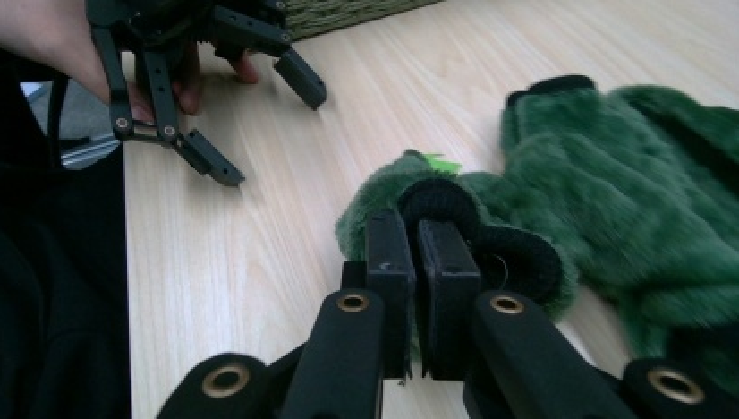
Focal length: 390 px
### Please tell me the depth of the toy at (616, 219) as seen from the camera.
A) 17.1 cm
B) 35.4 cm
A

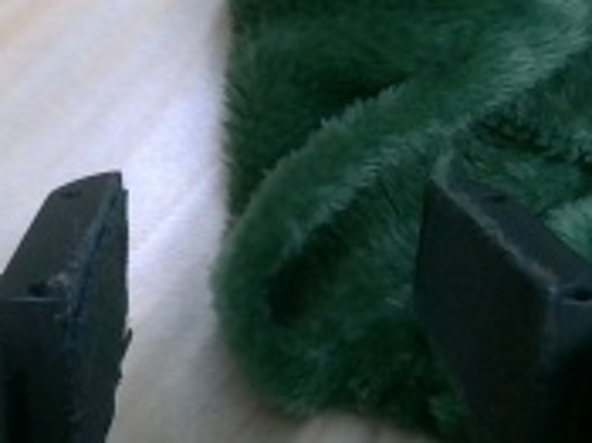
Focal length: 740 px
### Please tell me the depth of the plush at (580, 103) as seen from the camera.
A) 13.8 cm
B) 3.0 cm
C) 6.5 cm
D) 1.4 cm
A

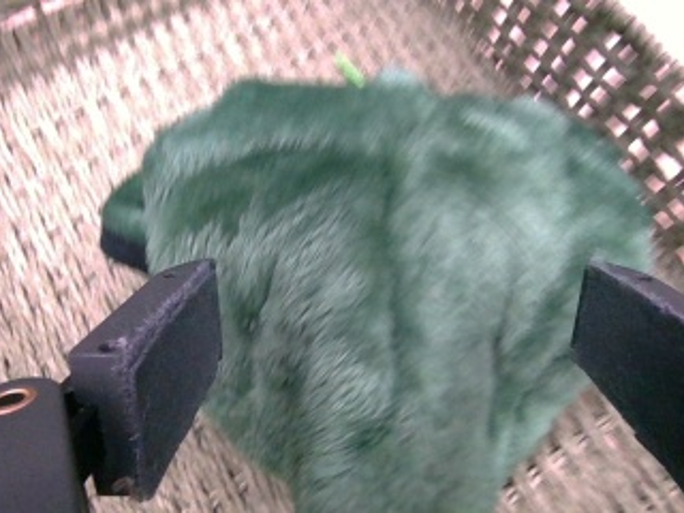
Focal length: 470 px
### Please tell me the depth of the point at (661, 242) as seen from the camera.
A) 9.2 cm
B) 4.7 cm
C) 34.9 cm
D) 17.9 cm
D

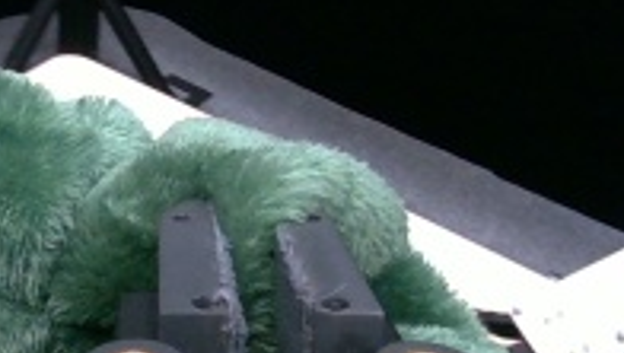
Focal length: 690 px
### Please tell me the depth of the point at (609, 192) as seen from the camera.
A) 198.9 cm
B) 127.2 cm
B

